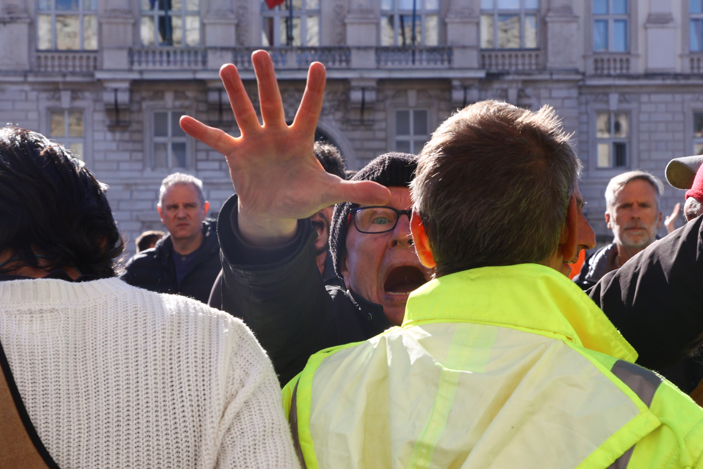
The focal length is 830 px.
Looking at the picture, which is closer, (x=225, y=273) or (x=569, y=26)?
(x=225, y=273)

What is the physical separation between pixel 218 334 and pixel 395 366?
339mm

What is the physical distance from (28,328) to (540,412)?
880mm

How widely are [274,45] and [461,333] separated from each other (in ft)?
56.8

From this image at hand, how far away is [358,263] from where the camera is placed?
2822 millimetres

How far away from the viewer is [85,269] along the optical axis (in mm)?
1664

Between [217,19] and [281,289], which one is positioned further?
[217,19]

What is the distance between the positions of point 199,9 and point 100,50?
2.26m

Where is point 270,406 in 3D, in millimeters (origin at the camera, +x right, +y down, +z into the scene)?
(-148, 318, 1544)

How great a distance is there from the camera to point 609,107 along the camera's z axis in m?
18.1

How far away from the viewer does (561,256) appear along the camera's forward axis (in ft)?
5.29

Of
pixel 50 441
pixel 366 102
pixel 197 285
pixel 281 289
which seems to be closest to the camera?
pixel 50 441

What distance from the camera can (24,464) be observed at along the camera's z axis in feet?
4.48

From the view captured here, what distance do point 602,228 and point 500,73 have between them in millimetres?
3949

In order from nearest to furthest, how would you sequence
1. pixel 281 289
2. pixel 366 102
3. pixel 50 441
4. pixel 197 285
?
pixel 50 441 → pixel 281 289 → pixel 197 285 → pixel 366 102

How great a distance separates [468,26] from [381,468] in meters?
17.2

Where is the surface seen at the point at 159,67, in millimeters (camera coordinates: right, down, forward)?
(-4028, -3504, 17744)

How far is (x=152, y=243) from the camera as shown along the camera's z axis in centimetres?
806

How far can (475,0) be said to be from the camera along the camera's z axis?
18.1 m

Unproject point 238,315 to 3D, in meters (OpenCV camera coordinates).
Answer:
(-0.26, 0.19, 1.96)

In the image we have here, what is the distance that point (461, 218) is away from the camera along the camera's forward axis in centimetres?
153

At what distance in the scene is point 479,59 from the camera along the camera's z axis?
17766 millimetres
